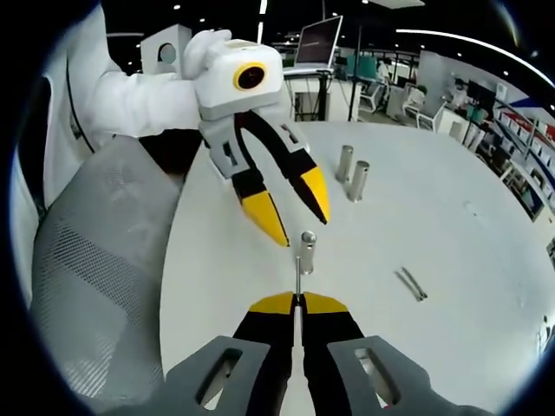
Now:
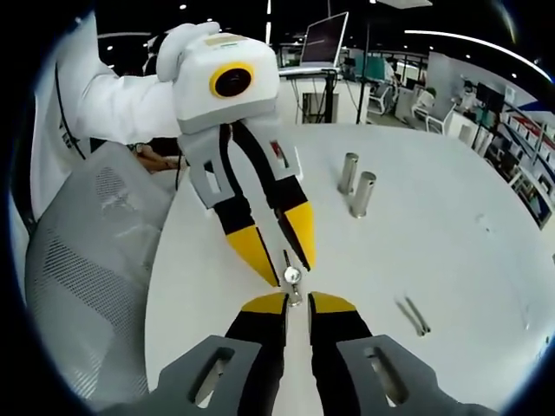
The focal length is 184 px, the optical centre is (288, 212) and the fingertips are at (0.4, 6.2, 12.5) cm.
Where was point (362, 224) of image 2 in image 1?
[358, 207]
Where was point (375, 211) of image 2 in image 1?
[370, 196]
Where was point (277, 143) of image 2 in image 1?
[285, 126]
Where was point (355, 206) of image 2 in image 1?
[352, 192]
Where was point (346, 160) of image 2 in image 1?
[342, 152]
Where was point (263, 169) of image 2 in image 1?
[275, 146]
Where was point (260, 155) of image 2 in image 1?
[273, 135]
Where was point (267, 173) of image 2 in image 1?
[280, 149]
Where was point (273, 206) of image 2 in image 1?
[287, 175]
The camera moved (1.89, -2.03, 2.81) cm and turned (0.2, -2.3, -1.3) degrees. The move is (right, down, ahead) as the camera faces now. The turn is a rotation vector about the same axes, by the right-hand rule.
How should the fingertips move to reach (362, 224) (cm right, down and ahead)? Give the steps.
In image 1: (358, 207)
Lens distortion: small
With the camera's turn undone = (358, 207) rotated by (-0.2, 2.3, 1.3) degrees = (367, 209)
Shift in y = 209 − 224 = -15 px
Pixels from centre = 209 − 212 = -3 px
Depth = (focal length × move down − pixels from centre × move ahead) ÷ shift = (184 × (-2.03) − (-3) × 2.81) ÷ (-15) = (-373.52 − (-8.43)) ÷ (-15) = -365.09 ÷ (-15) = 24.3 cm
Right of the camera ≈ 10.4 cm
Down from the camera ≈ 1.6 cm
Offset = (right, down, depth) − fingertips = (10.4, 1.6, 24.3) − (0.4, 6.2, 12.5) = (10.0, -4.6, 11.8) cm
Is that point where the fingertips would close? no
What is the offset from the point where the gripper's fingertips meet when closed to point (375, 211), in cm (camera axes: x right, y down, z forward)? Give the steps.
In image 1: (370, 196)
Lens distortion: small
With the camera's turn undone = (370, 196) rotated by (-0.2, 2.3, 1.3) degrees = (379, 198)
Shift in y = 198 − 211 = -13 px
Pixels from centre = 198 − 212 = -14 px
Depth = (focal length × move down − pixels from centre × move ahead) ÷ shift = (184 × (-2.03) − (-14) × 2.81) ÷ (-13) = (-373.52 − (-39.34)) ÷ (-13) = -334.18 ÷ (-13) = 25.7 cm
Right of the camera ≈ 13.1 cm
Down from the camera ≈ -0.2 cm
Offset = (right, down, depth) − fingertips = (13.1, -0.2, 25.7) − (0.4, 6.2, 12.5) = (12.7, -6.4, 13.2) cm
Is that point where the fingertips would close? no
